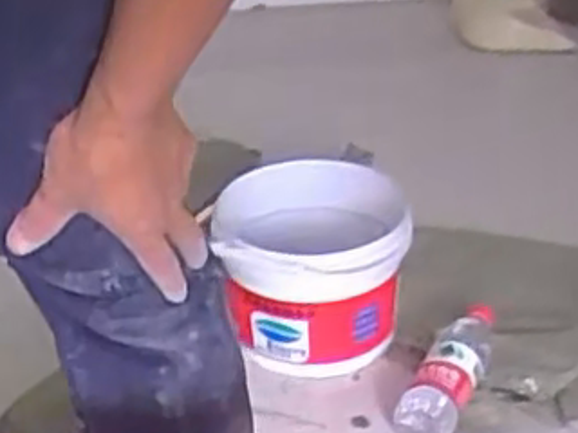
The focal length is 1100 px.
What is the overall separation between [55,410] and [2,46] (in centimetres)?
65.1

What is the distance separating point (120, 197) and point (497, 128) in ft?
5.58

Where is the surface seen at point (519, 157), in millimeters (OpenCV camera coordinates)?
(467, -118, 2251)

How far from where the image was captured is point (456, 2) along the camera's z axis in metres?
2.29

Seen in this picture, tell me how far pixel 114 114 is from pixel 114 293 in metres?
0.15

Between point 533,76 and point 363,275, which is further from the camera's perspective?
point 533,76

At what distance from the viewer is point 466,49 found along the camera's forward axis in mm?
2295

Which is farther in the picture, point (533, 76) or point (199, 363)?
point (533, 76)

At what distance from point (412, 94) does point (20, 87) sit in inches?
66.40

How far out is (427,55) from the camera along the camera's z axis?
2.28 meters

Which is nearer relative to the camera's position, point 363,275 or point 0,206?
point 0,206

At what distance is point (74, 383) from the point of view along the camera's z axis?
30.63 inches

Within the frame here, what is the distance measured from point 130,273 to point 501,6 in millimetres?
1745

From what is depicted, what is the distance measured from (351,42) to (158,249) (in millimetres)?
1651

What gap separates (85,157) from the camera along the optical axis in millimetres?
647

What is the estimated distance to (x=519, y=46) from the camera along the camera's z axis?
227.5cm

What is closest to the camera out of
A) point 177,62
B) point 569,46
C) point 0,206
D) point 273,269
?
point 177,62

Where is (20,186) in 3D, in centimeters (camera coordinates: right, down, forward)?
(-16.7, -1.9, 68.4)

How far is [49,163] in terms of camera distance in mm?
667

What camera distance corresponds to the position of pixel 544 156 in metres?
2.25

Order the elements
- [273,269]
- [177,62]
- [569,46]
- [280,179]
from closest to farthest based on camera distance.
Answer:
[177,62], [273,269], [280,179], [569,46]

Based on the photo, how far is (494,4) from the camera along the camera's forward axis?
229.5 centimetres

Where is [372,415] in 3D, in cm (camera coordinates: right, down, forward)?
(9.4, 22.2, 121.7)
